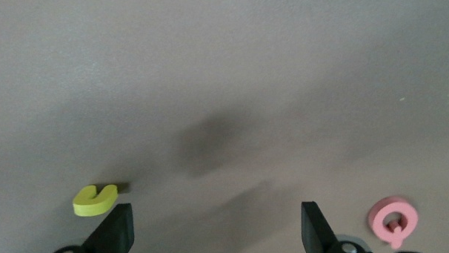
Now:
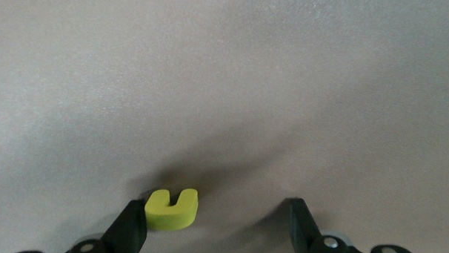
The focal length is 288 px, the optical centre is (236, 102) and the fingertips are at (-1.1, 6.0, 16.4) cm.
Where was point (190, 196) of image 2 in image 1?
[109, 191]
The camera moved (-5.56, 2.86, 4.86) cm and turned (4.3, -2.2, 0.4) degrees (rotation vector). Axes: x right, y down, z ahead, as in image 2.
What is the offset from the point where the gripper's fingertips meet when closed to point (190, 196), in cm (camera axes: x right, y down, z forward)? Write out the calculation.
In image 1: (109, 191)
Lens distortion: small
With the camera's turn undone = (109, 191) rotated by (-4.3, 2.2, -0.4) degrees = (120, 214)
Shift in x = 120 - 190 = -70 px
Pixels from centre = 120 - 236 = -116 px
Depth = (focal length × move right - pixels from centre × move ahead) / shift = (288 × (-5.56) - (-116) × 4.86) / (-70) = (-1601.28 - (-563.76)) / (-70) = -1037.52 / (-70) = 14.8 cm
Right of the camera = (x - centre x) × depth / focal length = (190 - 236) × 14.8 / 288 = -2.4 cm
Down from the camera = (y - centre y) × depth / focal length = (196 - 102) × 14.8 / 288 = 4.8 cm
Offset = (right, down, depth) - fingertips = (-2.4, 4.8, 14.8) - (-1.1, 6.0, 16.4) = (-1.3, -1.2, -1.6) cm
Would closing now pinch that exact spot? maybe
